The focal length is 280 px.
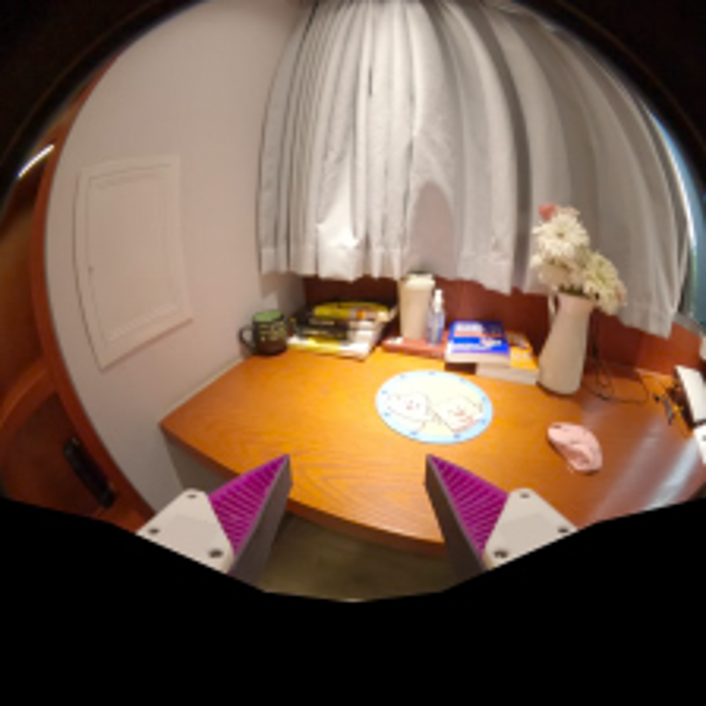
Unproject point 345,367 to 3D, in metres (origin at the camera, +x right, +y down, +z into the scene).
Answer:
(-0.020, 0.035, 0.642)

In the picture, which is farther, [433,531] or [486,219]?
[486,219]

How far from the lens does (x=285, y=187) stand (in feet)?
2.071

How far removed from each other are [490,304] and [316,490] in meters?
0.657

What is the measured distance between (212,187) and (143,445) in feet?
2.062

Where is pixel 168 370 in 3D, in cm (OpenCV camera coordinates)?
(-40.2, 3.9, 50.1)

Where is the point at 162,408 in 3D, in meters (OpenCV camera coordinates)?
(-0.417, 0.122, 0.485)

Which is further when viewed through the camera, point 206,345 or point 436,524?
point 206,345

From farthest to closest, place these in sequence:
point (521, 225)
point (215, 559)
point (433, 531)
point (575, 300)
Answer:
point (521, 225) → point (575, 300) → point (433, 531) → point (215, 559)

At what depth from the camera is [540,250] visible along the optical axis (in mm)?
424

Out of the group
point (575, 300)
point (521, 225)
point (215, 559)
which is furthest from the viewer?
point (521, 225)

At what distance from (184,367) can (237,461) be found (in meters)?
0.291

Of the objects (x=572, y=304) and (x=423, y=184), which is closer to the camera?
(x=572, y=304)

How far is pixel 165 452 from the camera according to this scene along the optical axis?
489mm

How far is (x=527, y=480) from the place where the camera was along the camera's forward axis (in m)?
0.313

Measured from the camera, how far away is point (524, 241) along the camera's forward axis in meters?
0.534

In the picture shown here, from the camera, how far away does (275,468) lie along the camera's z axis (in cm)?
13.0

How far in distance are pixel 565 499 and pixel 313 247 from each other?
74.4 cm

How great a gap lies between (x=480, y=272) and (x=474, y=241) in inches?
3.38

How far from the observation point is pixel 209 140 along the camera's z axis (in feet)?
1.517

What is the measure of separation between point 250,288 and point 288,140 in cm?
44.0

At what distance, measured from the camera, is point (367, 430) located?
0.447 m

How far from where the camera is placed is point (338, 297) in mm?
894
